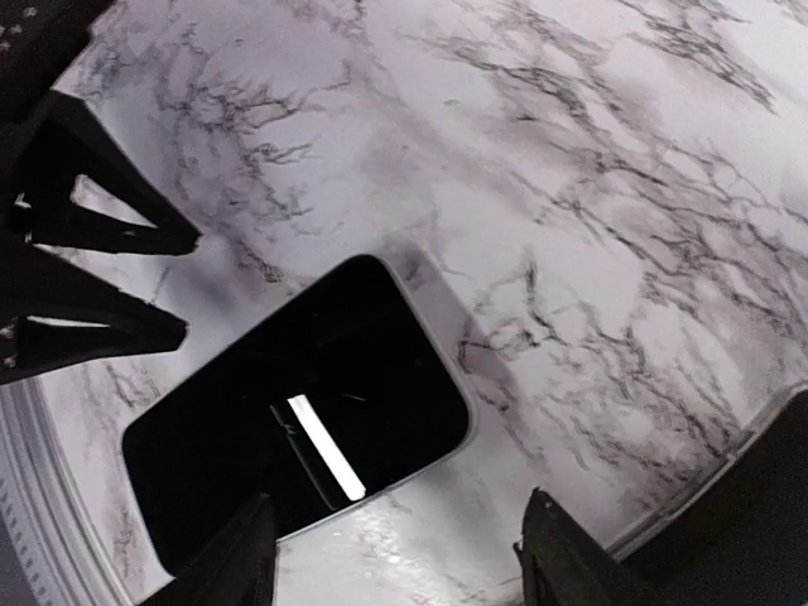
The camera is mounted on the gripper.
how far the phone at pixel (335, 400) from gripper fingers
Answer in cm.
About 4.9 cm.
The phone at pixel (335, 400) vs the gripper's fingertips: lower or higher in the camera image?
Higher.
